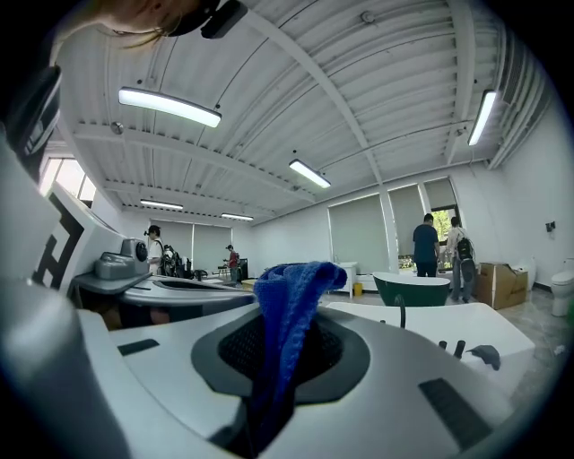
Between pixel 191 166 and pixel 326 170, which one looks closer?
pixel 191 166

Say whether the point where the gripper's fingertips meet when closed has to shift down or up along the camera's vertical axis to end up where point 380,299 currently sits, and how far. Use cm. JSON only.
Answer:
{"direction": "down", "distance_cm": 128.9}

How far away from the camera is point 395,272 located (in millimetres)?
2671

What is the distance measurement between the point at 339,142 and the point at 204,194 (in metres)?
3.472

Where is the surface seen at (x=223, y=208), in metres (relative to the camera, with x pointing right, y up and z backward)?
(-2.023, 0.974, -4.299)

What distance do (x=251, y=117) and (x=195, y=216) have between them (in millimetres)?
4060

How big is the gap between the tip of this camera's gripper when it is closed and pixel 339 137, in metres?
2.541

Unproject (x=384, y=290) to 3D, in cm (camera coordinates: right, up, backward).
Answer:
(158.1, -84.4, -178.4)

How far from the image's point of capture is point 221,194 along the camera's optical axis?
11.381 feet

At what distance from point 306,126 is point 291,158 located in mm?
713

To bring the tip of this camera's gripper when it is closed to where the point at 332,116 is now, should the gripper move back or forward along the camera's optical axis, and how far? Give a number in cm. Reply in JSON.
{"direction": "forward", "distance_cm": 132.9}

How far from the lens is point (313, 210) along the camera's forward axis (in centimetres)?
424.5

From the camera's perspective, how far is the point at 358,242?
3370mm

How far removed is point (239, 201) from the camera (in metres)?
4.050

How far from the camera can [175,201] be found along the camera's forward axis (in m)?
3.274

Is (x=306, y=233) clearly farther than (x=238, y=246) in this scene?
No

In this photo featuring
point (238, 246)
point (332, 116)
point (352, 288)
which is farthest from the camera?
point (238, 246)

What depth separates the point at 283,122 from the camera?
155.9cm

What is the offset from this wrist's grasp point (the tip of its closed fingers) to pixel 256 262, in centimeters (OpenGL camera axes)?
(-110.9, -97.0, -538.8)

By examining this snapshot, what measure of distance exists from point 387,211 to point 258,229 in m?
4.576

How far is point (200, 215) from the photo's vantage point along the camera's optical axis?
4451mm

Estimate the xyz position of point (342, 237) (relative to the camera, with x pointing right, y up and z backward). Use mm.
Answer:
(1642, 7, -3675)

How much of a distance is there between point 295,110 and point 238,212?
3794 millimetres

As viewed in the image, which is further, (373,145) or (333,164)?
(333,164)

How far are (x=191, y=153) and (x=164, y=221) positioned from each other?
11.336 feet

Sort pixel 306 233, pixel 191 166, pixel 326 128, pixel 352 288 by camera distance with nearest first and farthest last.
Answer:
pixel 326 128, pixel 191 166, pixel 352 288, pixel 306 233

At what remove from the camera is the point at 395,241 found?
2749 millimetres
